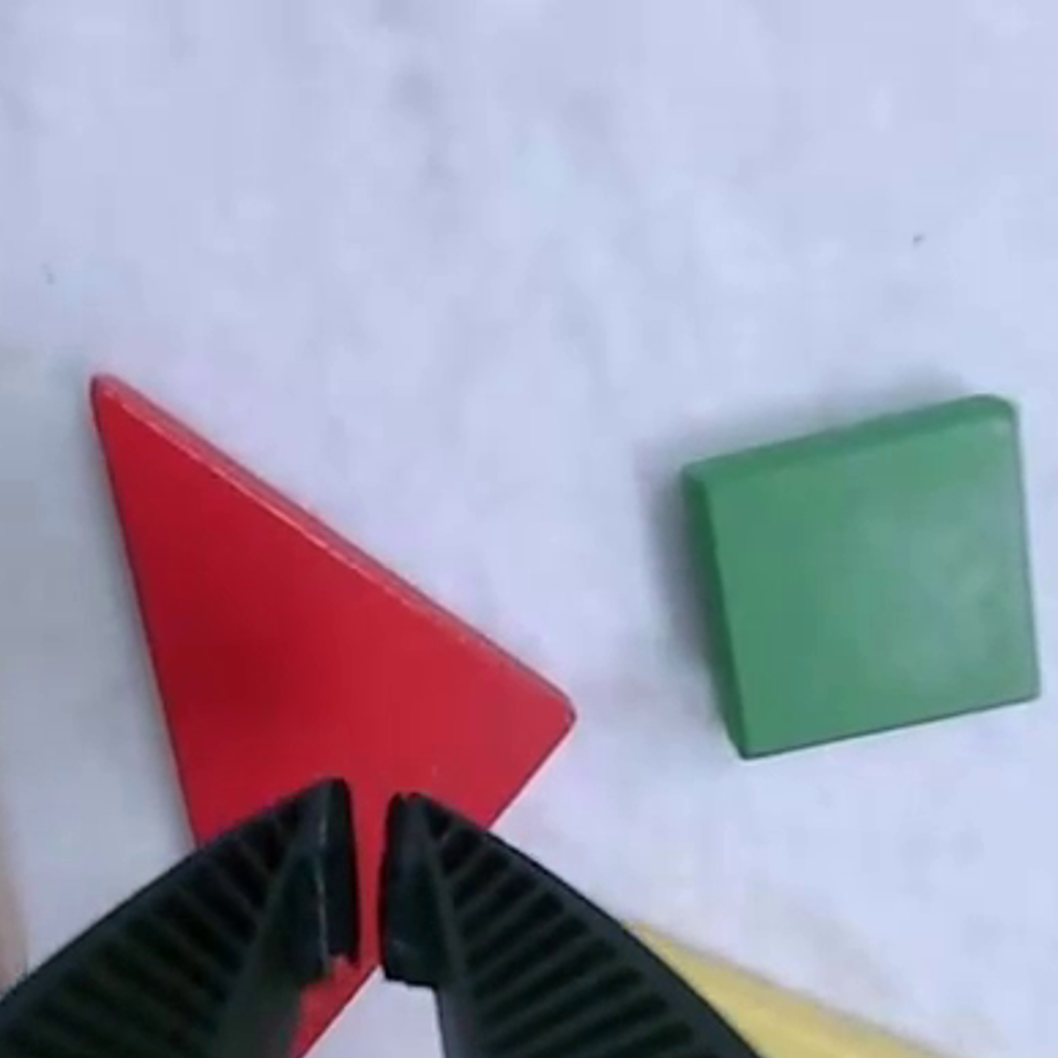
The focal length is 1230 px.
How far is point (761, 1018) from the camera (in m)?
0.161
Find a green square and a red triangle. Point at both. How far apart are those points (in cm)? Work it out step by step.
Green square: pixel (859, 553), depth ≈ 13.9 cm
Red triangle: pixel (307, 668), depth ≈ 14.6 cm
Difference in the image plane ≈ 6.4 cm
Depth difference = 14.6 − 13.9 = 0.7 cm
Distance = √(difference in the image plane² + depth difference²) = √(6.4² + 0.7²) = 6.4 cm
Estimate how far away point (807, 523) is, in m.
0.138
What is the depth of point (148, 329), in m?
0.144
